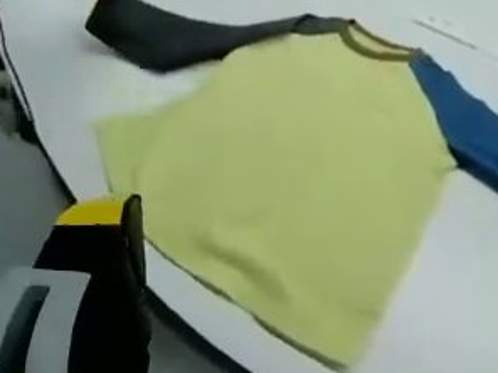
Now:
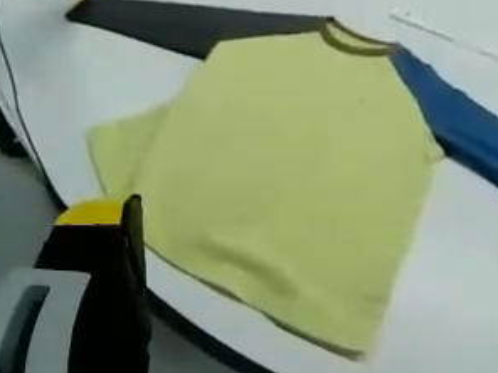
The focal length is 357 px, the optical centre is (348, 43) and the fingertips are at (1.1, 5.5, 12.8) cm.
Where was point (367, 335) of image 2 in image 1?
[354, 347]
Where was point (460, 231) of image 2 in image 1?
[465, 245]
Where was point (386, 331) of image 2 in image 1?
[375, 344]
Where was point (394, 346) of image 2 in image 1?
[383, 360]
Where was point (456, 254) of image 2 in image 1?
[458, 269]
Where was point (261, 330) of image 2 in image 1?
[250, 333]
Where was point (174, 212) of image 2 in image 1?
[176, 209]
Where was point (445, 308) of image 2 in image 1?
[440, 324]
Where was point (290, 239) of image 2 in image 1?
[289, 244]
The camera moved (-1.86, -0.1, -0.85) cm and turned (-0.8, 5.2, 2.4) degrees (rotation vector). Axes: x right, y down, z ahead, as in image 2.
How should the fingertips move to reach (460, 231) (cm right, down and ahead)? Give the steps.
Match in image 1: (465, 245)
Lens distortion: too large to triangulate
Depth ≈ 31.5 cm
Right of the camera ≈ 11.4 cm
Down from the camera ≈ 19.2 cm
Offset = (right, down, depth) - fingertips = (11.4, 19.2, 31.5) - (1.1, 5.5, 12.8) = (10.3, 13.7, 18.7) cm
Between the fingers? no
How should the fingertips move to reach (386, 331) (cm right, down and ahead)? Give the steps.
Match in image 1: (375, 344)
Lens distortion: large, but it has little effect on this depth
Corrected for the turn = (375, 344) rotated by (0.8, -5.2, -2.4) degrees = (355, 334)
Disparity in x = 355 - 386 = -31 px
Pixels from centre = 355 - 348 = 7 px
Depth = (focal length × move right - pixels from centre × move ahead) / disparity = (357 × (-1.86) - 7 × (-0.85)) / (-31) = (-664.02 - (-5.95)) / (-31) = -658.07 / (-31) = 21.2 cm
Right of the camera ≈ 3.0 cm
Down from the camera ≈ 22.8 cm
Offset = (right, down, depth) - fingertips = (3.0, 22.8, 21.2) - (1.1, 5.5, 12.8) = (1.9, 17.3, 8.4) cm
Between the fingers? no
